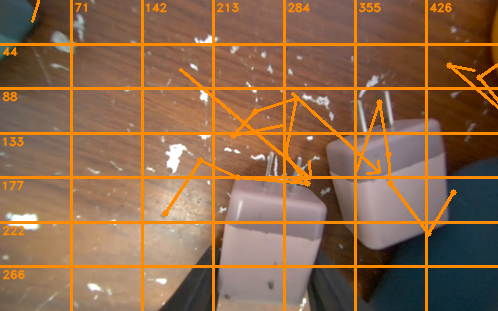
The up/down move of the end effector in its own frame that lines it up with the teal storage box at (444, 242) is 0.9 inches up.
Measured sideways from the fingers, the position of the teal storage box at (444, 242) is 3.2 inches right.
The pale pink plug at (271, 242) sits 1.0 inches from the gripper's fingertips.
